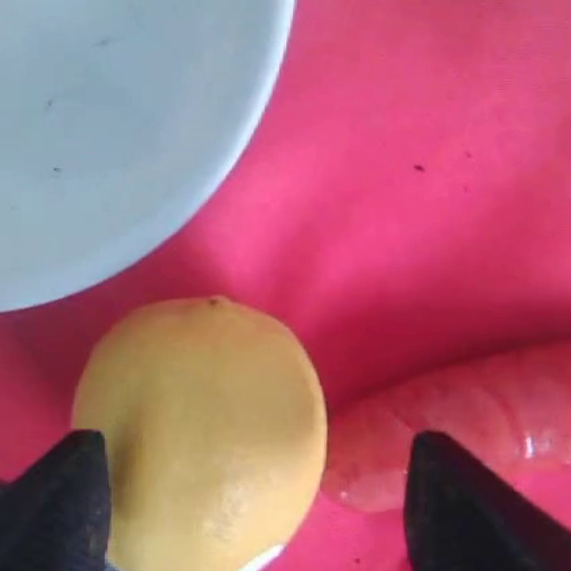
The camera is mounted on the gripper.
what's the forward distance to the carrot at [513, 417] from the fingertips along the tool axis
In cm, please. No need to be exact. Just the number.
3
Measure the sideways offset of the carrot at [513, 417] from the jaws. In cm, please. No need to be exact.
6 right
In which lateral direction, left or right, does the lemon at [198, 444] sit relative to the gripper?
left
